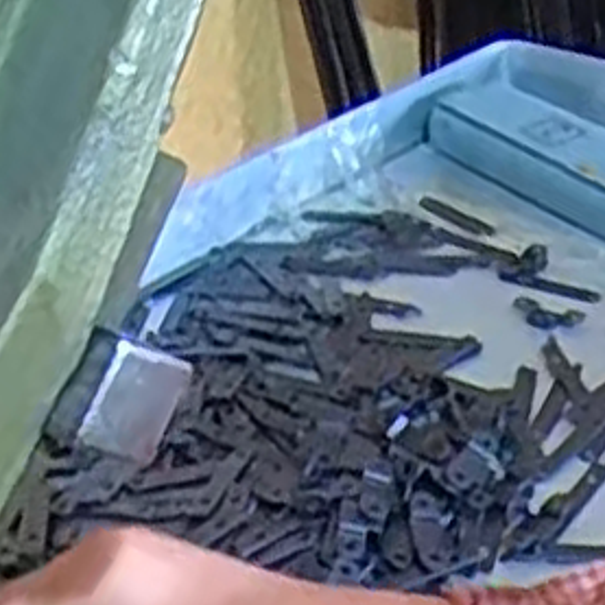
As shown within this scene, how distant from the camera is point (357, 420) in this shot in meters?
0.542

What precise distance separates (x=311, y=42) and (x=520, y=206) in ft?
3.196

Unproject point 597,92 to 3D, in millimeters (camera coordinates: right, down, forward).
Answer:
(174, -124, 797)

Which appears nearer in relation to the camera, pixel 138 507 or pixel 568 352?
pixel 138 507

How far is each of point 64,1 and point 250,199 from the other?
1.487 ft

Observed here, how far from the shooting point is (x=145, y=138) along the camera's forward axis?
23.9 centimetres

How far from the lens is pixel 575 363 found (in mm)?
579

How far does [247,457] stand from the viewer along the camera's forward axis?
20.85 inches

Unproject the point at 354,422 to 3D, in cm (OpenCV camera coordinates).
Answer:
(2.1, 4.7, 54.2)

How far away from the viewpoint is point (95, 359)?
0.242 meters

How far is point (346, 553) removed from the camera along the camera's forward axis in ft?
1.545

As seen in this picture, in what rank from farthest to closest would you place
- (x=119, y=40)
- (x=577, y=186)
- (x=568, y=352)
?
(x=577, y=186), (x=568, y=352), (x=119, y=40)

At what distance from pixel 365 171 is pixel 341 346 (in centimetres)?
16.8

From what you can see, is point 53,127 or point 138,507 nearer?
point 53,127

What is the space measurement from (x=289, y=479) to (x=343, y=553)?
46 mm

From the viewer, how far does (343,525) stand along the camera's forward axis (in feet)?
1.573

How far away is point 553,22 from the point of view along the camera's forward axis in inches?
66.67

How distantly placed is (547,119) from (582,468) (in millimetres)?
268

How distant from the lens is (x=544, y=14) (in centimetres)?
168.5

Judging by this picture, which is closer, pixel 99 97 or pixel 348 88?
pixel 99 97

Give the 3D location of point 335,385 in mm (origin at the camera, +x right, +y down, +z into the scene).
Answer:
(14, 34, 573)

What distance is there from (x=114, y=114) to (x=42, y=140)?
1.4 centimetres

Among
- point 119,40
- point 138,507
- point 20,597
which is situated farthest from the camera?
point 138,507
